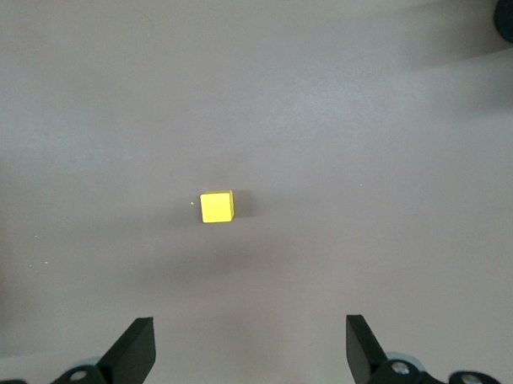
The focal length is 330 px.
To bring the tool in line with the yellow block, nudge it left.
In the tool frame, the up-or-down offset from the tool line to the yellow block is 9 millimeters up.
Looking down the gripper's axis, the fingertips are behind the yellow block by 393 millimeters.
